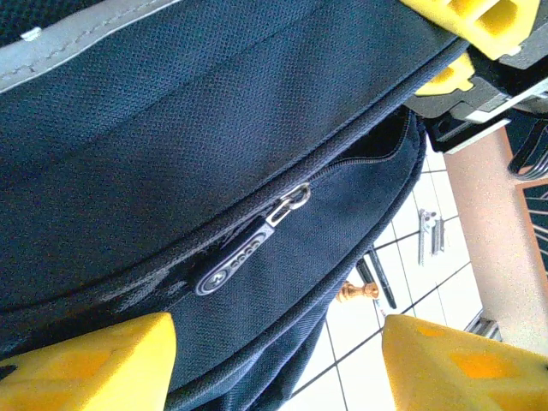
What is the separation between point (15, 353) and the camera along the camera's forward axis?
0.239 ft

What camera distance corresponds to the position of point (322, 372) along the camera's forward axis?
1.158 ft

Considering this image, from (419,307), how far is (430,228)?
145 mm

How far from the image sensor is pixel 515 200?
27.34 inches

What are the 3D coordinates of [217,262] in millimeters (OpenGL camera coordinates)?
(-15, -15, -91)

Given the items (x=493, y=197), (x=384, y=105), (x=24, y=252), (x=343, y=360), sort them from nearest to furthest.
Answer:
(x=24, y=252) < (x=384, y=105) < (x=343, y=360) < (x=493, y=197)

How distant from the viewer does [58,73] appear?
0.069m

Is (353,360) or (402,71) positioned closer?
(402,71)

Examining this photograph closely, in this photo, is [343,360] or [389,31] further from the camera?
[343,360]

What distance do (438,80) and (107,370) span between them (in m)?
0.133

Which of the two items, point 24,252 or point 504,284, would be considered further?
point 504,284

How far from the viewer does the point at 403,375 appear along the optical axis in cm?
8.2

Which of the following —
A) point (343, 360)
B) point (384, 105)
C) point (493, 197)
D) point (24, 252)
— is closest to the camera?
point (24, 252)

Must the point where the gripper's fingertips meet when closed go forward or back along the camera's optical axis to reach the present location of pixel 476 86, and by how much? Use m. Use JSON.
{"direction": "forward", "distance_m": 0.029}

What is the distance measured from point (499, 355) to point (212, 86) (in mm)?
87

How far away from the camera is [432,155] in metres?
0.685

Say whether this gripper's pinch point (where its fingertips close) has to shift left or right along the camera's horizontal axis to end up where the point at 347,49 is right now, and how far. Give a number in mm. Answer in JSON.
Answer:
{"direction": "right", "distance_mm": 20}

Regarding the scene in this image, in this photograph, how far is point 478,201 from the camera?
0.738m

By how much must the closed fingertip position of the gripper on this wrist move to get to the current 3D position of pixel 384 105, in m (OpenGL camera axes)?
(0.031, 0.063, -0.002)

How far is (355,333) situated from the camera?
403mm

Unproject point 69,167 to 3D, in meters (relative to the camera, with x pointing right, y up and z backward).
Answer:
(-0.045, 0.009, -0.075)

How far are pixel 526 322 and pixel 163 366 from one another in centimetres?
86.3

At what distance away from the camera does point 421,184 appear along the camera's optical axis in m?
0.619

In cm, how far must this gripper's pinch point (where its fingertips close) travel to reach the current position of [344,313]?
32.6

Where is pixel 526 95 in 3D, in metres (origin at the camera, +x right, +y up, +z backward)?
(0.095, 0.042, -0.125)

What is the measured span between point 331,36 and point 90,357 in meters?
0.098

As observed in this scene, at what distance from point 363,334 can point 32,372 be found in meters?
0.404
